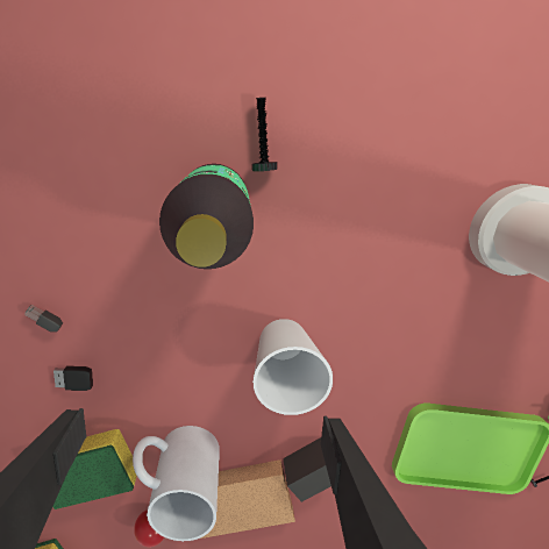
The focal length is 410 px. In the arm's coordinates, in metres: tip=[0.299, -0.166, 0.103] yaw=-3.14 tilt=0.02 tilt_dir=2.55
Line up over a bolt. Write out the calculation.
Bolt: pixel (263, 140)
Where the gripper would land: (219, 264)
Error right in the image ≈ 0.035 m
Error up in the image ≈ 0.084 m
Image right, in the arm's axes = (cos(yaw), sin(yaw)) = (cos(-3.14), sin(-3.14)) = (-1.000, -0.002)
Image up, in the arm's axes = (-sin(yaw), cos(yaw)) = (0.002, -1.000)
Move = error right × image right + error up × image up = 0.035 × (-1.000, -0.002) + 0.084 × (0.002, -1.000) = (-0.035, -0.084) m
Goal = tip + move = (0.299, -0.166) + (-0.035, -0.084) = (0.264, -0.250) m
Length of the move = √((-0.035)² + (-0.084)²) = 0.091 m
Already lined up (within 0.02 m)? 0.091 ≥ 0.02, so no
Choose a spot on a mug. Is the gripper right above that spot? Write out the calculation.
Mug: pixel (182, 472)
Where the gripper would land: (219, 264)
Error right in the image ≈ -0.038 m
Error up in the image ≈ -0.251 m
Image right, in the arm's axes = (cos(yaw), sin(yaw)) = (cos(-3.14), sin(-3.14)) = (-1.000, -0.002)
Image up, in the arm's axes = (-sin(yaw), cos(yaw)) = (0.002, -1.000)
Move = error right × image right + error up × image up = -0.038 × (-1.000, -0.002) + (-0.251) × (0.002, -1.000) = (0.037, 0.251) m
Goal = tip + move = (0.299, -0.166) + (0.037, 0.251) = (0.336, 0.085) m
Length of the move = √(0.037² + 0.251²) = 0.254 m
Lined up (within 0.02 m)? 0.254 ≥ 0.02, so no
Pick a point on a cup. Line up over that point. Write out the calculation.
Cup: pixel (290, 370)
Where the gripper would land: (219, 264)
Error right in the image ≈ 0.076 m
Error up in the image ≈ -0.155 m
Image right, in the arm's axes = (cos(yaw), sin(yaw)) = (cos(-3.14), sin(-3.14)) = (-1.000, -0.002)
Image up, in the arm's axes = (-sin(yaw), cos(yaw)) = (0.002, -1.000)
Move = error right × image right + error up × image up = 0.076 × (-1.000, -0.002) + (-0.155) × (0.002, -1.000) = (-0.076, 0.155) m
Goal = tip + move = (0.299, -0.166) + (-0.076, 0.155) = (0.223, -0.011) m
Length of the move = √((-0.076)² + 0.155²) = 0.173 m
Already lined up (within 0.02 m)? 0.173 ≥ 0.02, so no
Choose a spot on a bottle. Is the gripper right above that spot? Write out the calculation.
Bottle: pixel (202, 229)
Where the gripper would land: (219, 264)
Error right in the image ≈ -0.009 m
Error up in the image ≈ 0.036 m
Image right, in the arm's axes = (cos(yaw), sin(yaw)) = (cos(-3.14), sin(-3.14)) = (-1.000, -0.002)
Image up, in the arm's axes = (-sin(yaw), cos(yaw)) = (0.002, -1.000)
Move = error right × image right + error up × image up = -0.009 × (-1.000, -0.002) + 0.036 × (0.002, -1.000) = (0.009, -0.036) m
Goal = tip + move = (0.299, -0.166) + (0.009, -0.036) = (0.308, -0.202) m
Length of the move = √(0.009² + (-0.036)²) = 0.037 m
Lined up (within 0.02 m)? 0.037 ≥ 0.02, so no
